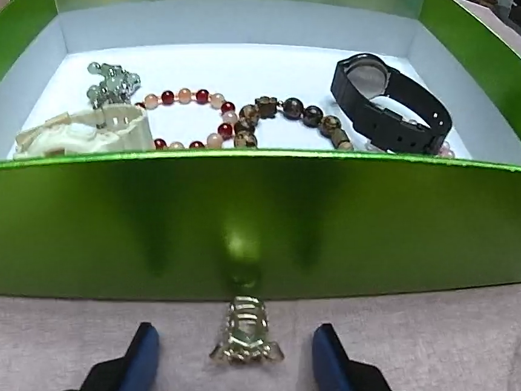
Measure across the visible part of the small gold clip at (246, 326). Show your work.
True size ≈ 2.3 cm
Edges: (246, 296), (246, 364)
Apparent size = 364 - 296 = 68 px
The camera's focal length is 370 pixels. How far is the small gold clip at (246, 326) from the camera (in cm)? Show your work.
Distance from the camera = focal length × true size / apparent size = 370 × 2.3 / 68 = 12.5 cm
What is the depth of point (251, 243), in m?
0.104
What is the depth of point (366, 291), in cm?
13.4
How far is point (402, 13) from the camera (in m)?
0.219
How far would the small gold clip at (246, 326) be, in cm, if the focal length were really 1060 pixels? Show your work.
Distance from the camera = focal length × true size / apparent size = 1060 × 2.3 / 68 = 35.9 cm
